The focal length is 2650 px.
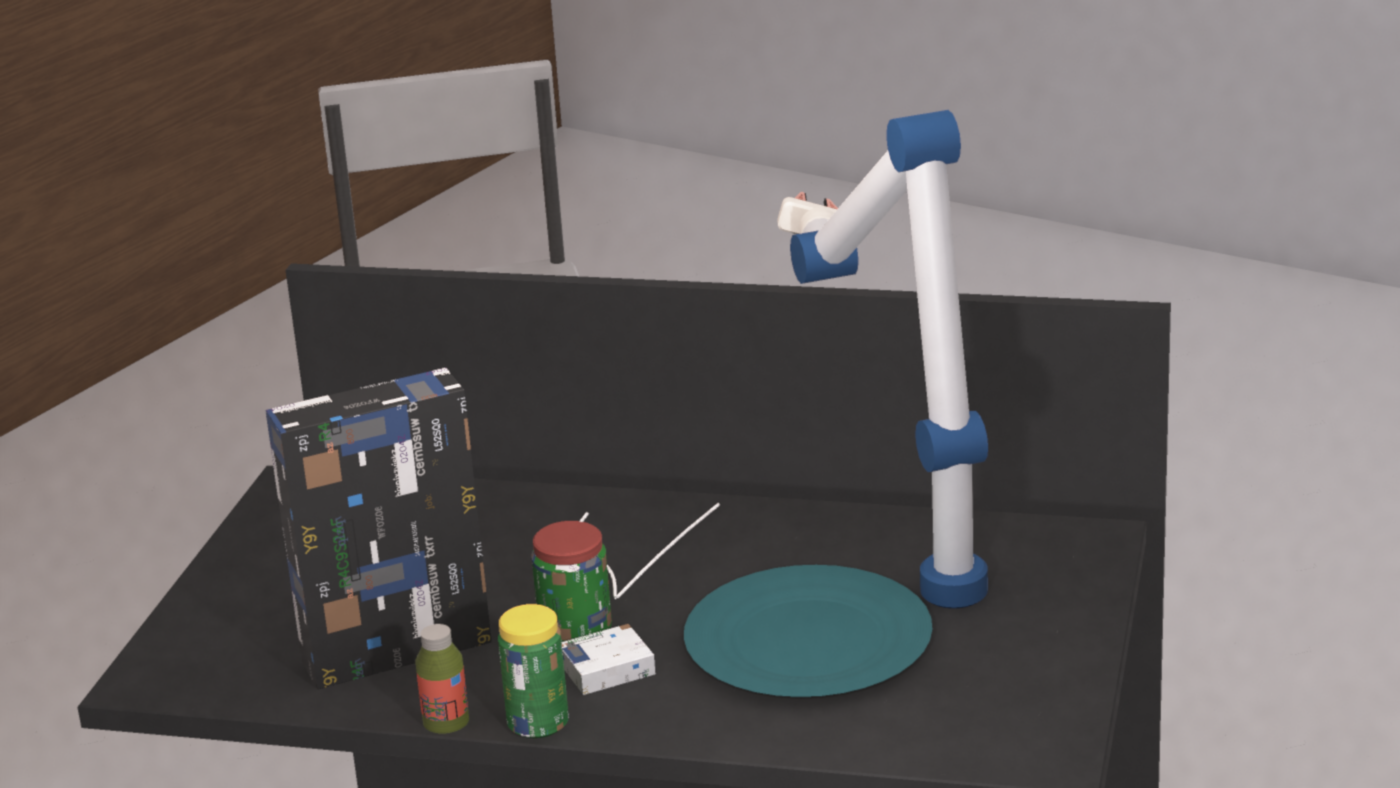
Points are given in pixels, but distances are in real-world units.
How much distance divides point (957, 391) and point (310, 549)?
0.69m

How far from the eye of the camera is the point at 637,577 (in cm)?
295.0

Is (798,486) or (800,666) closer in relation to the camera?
(800,666)

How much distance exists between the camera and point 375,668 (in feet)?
9.20

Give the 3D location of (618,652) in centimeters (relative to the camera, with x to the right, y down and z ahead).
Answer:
(-8.5, 27.0, 277.0)

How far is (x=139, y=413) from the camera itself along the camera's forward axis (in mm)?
5532

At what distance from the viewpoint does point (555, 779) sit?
3.57 m

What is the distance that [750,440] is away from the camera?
10.691ft

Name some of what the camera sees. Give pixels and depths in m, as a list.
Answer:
- jar (532, 671): 2.639 m

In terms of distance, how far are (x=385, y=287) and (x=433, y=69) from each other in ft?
10.50

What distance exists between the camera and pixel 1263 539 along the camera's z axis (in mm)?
4807

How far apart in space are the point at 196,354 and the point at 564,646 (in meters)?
3.16

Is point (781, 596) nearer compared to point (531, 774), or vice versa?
point (781, 596)

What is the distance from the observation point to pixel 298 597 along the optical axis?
2.77 metres

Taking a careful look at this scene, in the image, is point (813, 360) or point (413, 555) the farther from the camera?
point (813, 360)

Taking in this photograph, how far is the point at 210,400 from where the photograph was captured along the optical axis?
18.266 ft

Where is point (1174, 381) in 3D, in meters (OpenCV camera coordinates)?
(0.965, -0.025, 5.390)

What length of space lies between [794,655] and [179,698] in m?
0.65
